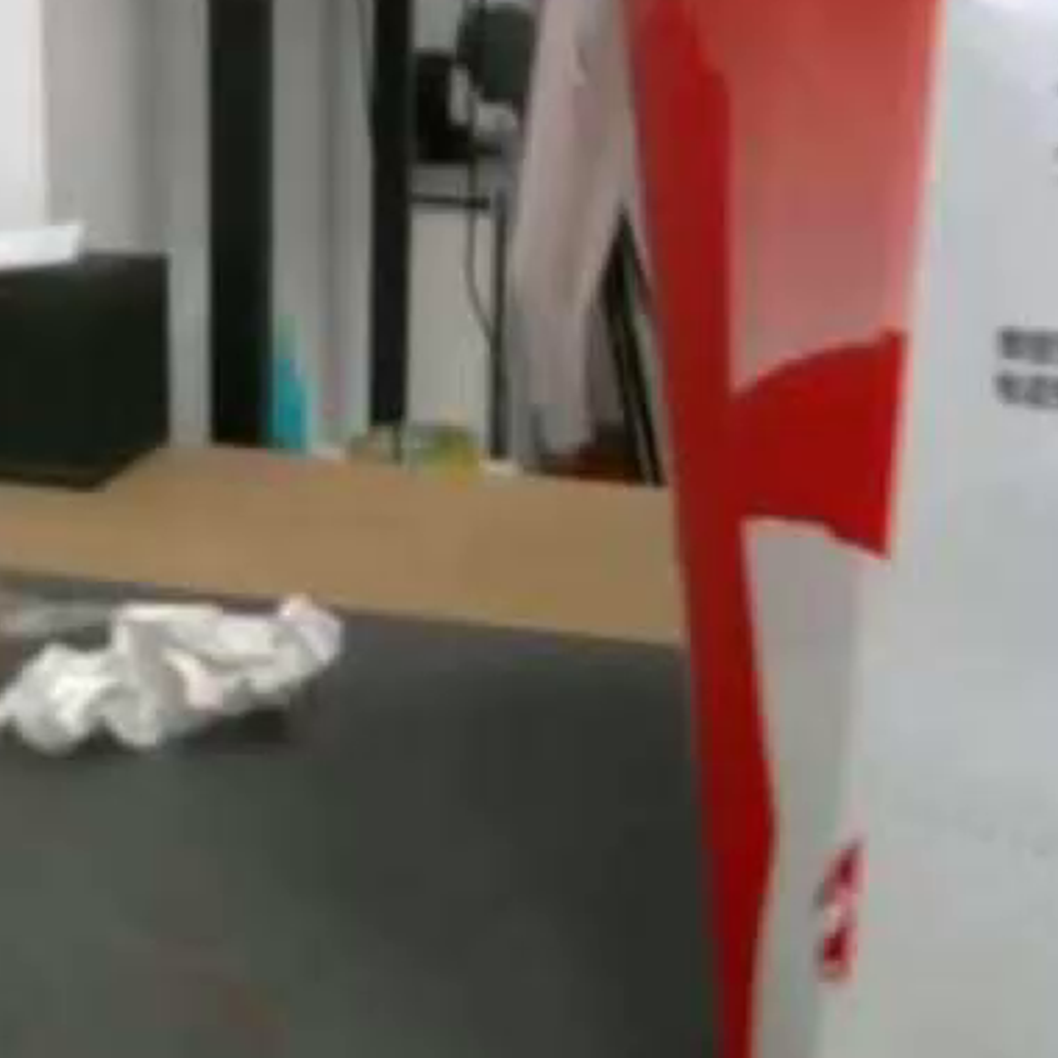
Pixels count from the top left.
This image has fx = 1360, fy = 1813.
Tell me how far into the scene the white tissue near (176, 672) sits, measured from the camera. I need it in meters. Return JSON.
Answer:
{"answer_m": 0.503}
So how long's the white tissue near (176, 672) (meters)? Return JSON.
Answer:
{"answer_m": 0.125}
